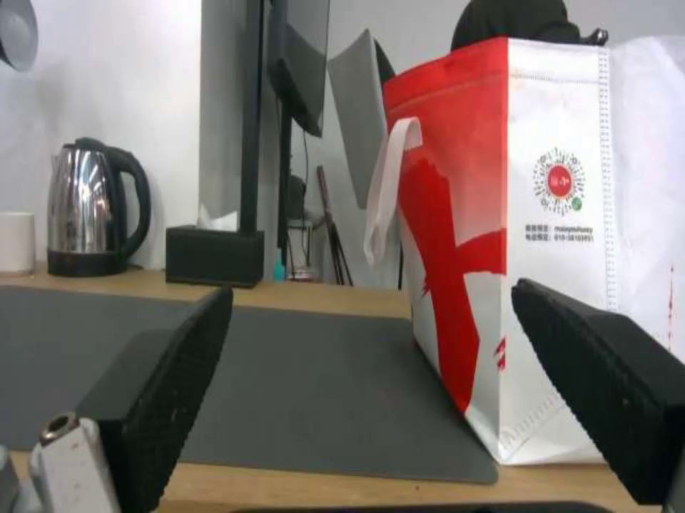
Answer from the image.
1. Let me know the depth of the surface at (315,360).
around 48.6 cm
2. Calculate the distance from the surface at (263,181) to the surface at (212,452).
around 96.6 cm
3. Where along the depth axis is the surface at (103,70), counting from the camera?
around 85.7 cm
